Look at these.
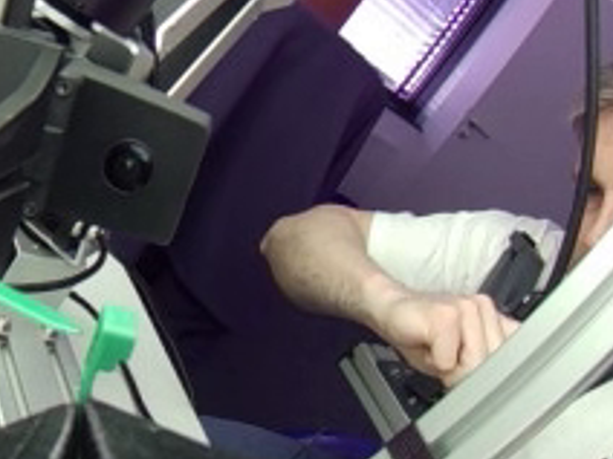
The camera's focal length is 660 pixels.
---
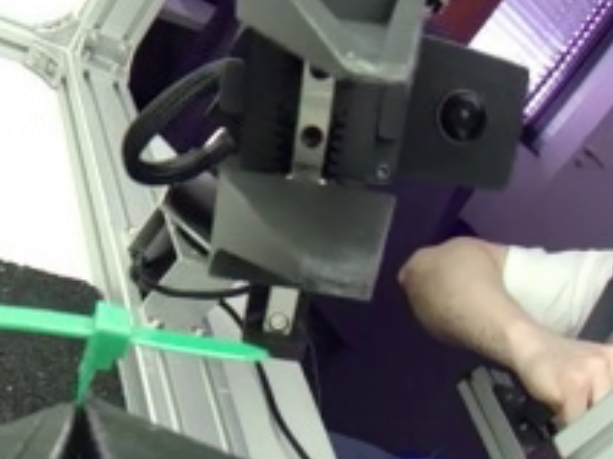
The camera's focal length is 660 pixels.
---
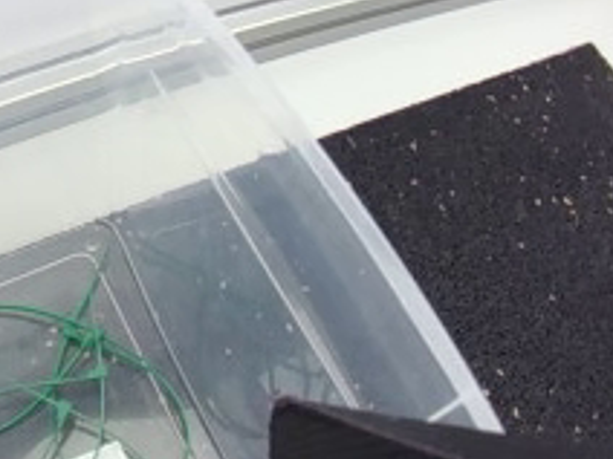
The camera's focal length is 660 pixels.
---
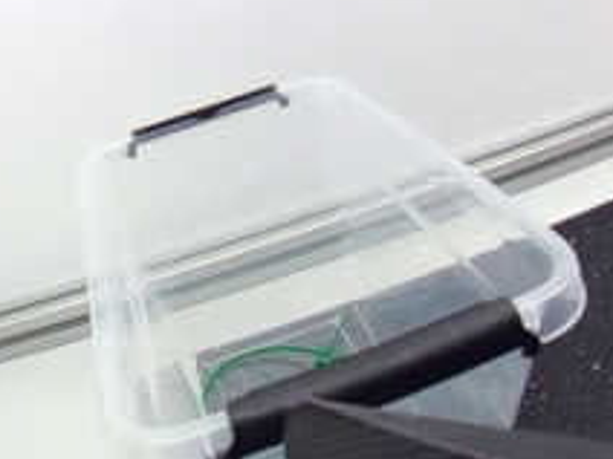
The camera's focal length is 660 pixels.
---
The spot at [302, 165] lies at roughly 477 mm from the camera.
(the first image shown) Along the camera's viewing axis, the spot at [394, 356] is 785 mm out.
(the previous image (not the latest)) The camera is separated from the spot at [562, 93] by 513 mm.
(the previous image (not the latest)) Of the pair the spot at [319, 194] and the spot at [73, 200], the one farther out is the spot at [73, 200].
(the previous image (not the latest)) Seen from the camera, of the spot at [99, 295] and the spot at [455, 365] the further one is the spot at [99, 295].
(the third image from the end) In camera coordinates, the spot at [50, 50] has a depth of 711 mm.
